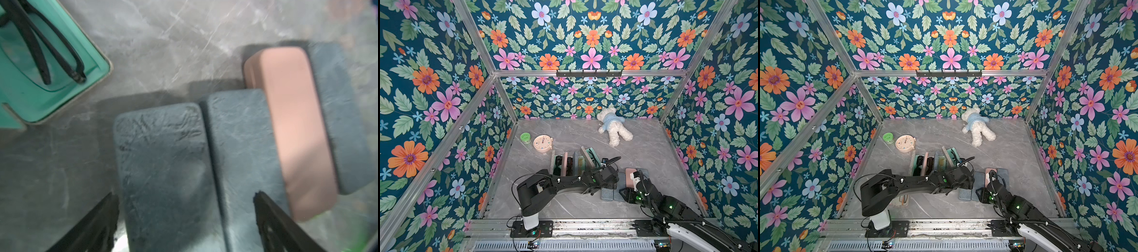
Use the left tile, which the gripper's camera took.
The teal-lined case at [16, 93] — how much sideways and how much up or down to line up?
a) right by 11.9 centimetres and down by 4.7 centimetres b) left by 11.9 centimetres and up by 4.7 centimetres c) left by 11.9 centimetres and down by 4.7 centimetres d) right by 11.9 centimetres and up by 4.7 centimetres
b
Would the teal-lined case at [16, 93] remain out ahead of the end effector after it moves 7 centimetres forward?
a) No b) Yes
a
